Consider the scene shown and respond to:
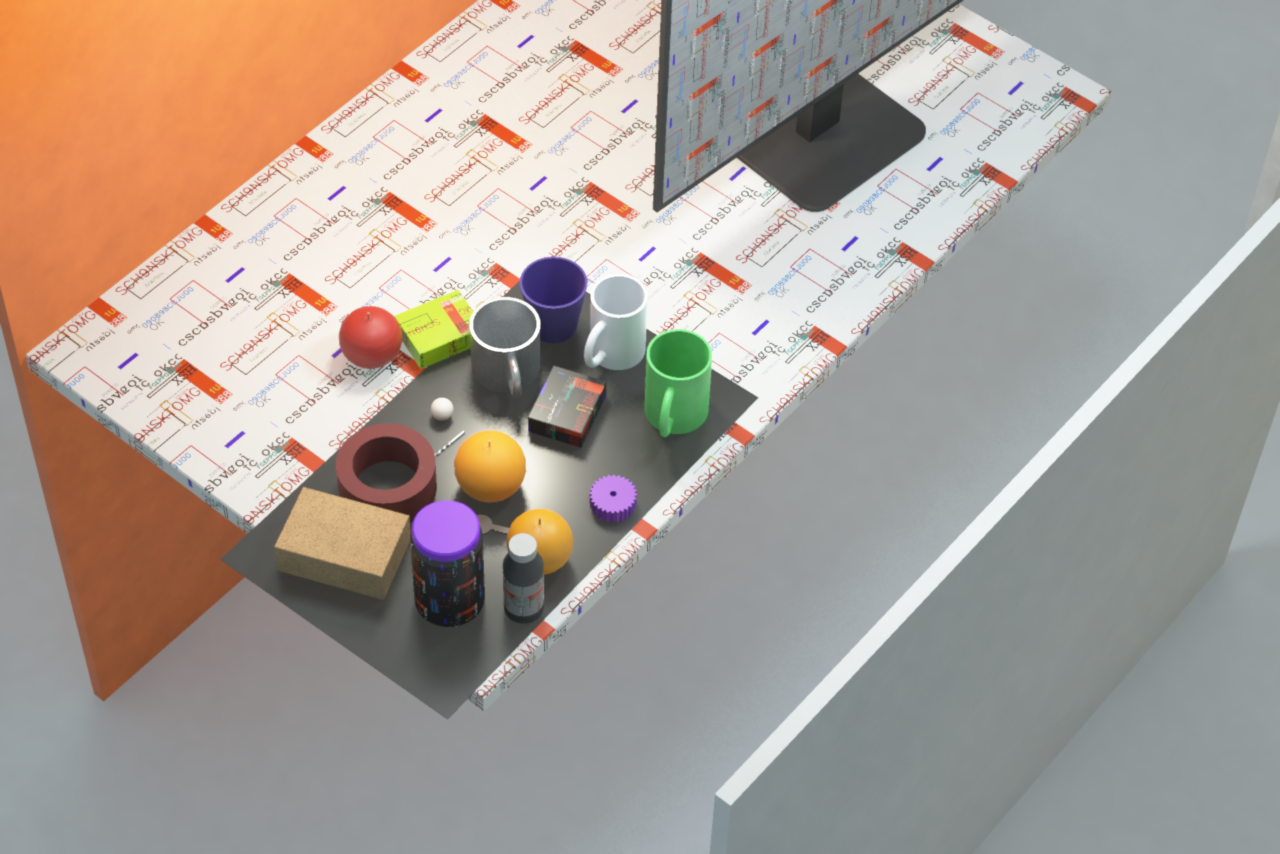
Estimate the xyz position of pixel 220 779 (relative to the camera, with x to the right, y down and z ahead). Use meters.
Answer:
(-0.583, 0.490, 3.801)

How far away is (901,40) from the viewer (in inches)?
137.07

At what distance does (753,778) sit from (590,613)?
4.147 ft

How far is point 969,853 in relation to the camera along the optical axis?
3.743 meters

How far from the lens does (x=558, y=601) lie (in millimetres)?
3067

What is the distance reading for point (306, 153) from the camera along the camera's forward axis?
3474 millimetres

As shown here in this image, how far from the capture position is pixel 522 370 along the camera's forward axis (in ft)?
10.573

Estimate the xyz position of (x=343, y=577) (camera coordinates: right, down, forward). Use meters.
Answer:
(-0.331, 0.168, 3.051)

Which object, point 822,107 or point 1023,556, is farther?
point 822,107

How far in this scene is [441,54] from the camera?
358.8 cm

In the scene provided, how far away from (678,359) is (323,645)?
961 millimetres

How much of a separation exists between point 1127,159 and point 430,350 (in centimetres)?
172.6

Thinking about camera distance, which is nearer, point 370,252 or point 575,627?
point 370,252

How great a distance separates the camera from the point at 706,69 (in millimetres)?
3175

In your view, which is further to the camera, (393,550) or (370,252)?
(370,252)

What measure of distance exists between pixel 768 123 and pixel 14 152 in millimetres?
915

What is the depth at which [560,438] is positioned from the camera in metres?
3.198
